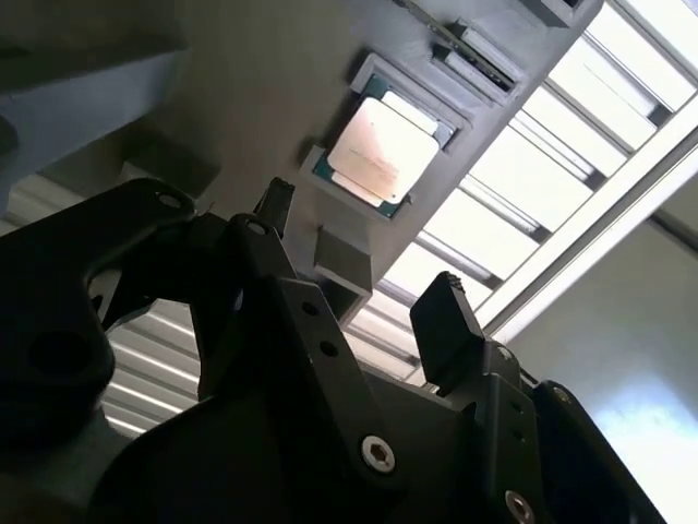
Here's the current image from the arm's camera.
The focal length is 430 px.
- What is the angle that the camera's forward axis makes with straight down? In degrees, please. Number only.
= 33
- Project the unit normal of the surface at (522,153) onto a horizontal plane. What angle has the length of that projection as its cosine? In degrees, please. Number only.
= 90
